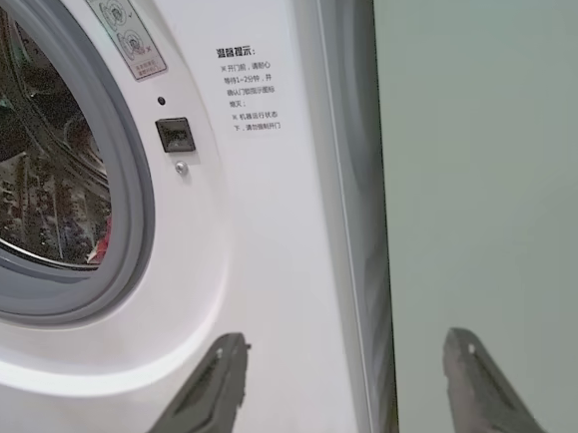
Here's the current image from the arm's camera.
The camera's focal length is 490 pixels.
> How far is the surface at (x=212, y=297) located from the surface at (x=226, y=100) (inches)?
6.6 inches
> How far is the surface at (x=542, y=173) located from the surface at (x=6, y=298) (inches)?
18.8 inches
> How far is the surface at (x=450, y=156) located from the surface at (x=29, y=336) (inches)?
17.4 inches
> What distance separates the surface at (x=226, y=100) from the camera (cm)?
29.5 centimetres
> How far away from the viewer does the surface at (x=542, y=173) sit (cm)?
27.6 centimetres
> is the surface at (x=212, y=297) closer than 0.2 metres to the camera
No
